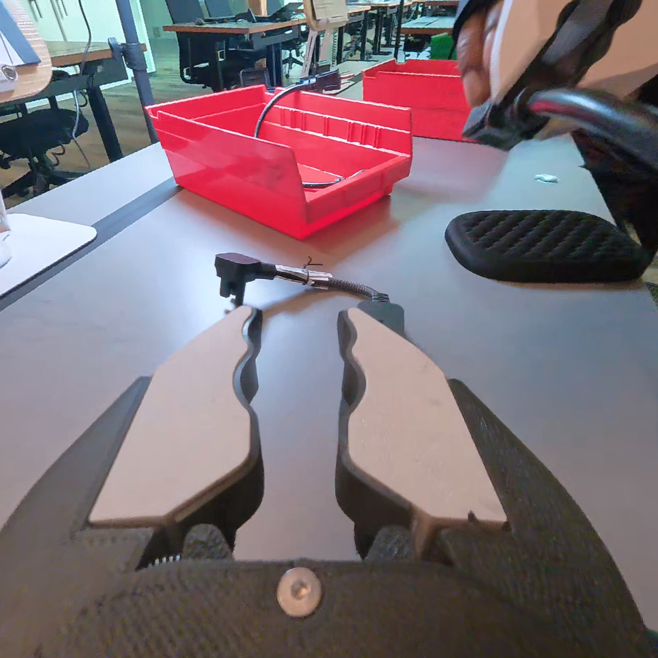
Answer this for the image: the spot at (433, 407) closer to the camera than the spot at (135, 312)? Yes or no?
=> yes
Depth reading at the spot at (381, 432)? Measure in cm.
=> In camera coordinates, the spot at (381, 432) has a depth of 7.9 centimetres.
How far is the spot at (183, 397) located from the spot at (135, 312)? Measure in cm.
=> Straight-line distance, the spot at (183, 397) to the spot at (135, 312): 28.4 centimetres.
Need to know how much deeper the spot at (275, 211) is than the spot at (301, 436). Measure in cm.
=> Measured from the camera, the spot at (275, 211) sits behind the spot at (301, 436) by 18.7 centimetres.
